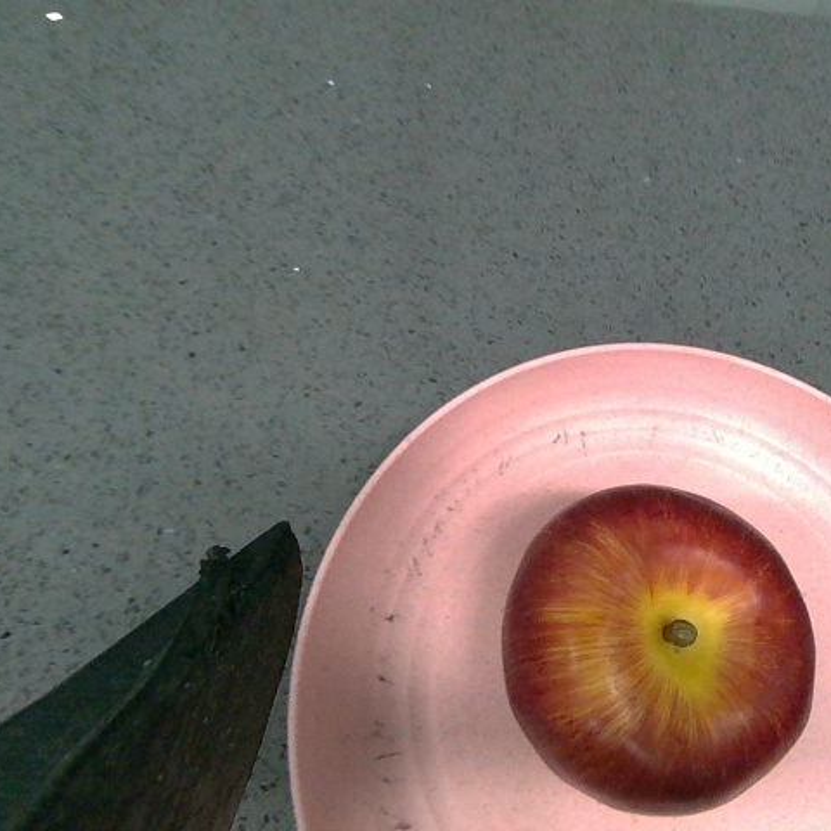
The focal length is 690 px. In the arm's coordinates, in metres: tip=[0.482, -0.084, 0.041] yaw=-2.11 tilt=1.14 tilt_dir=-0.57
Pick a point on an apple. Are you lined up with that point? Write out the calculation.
Apple: at (658, 644)
Going straight down, the gripper lands at: (539, 676)
Offset right in the picture ≈ 0.026 m
Offset up in the picture ≈ 0.005 m
Picture right, in the arm's axes = (cos(yaw), sin(yaw)) = (cos(-2.11), sin(-2.11)) = (-0.513, -0.858)
Picture up, in the arm's axes = (-sin(yaw), cos(yaw)) = (0.858, -0.513)
Move = offset right × picture right + offset up × picture up = 0.026 × (-0.513, -0.858) + 0.005 × (0.858, -0.513) = (-0.009, -0.025) m
Goal = tip + move = (0.482, -0.084) + (-0.009, -0.025) = (0.473, -0.109) m
Length of the move = √((-0.009)² + (-0.025)²) = 0.027 m
Lined up (within 0.02 m)? 0.027 ≥ 0.02, so no
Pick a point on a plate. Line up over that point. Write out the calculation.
Plate: at (449, 573)
Going straight down, the gripper lands at: (539, 676)
Offset right in the picture ≈ -0.023 m
Offset up in the picture ≈ 0.044 m
Picture right, in the arm's axes = (cos(yaw), sin(yaw)) = (cos(-2.11), sin(-2.11)) = (-0.513, -0.858)
Picture up, in the arm's axes = (-sin(yaw), cos(yaw)) = (0.858, -0.513)
Move = offset right × picture right + offset up × picture up = -0.023 × (-0.513, -0.858) + 0.044 × (0.858, -0.513) = (0.050, -0.003) m
Goal = tip + move = (0.482, -0.084) + (0.050, -0.003) = (0.532, -0.087) m
Length of the move = √(0.050² + (-0.003)²) = 0.050 m
Lined up before moving (within 0.02 m)? 0.050 ≥ 0.02, so no
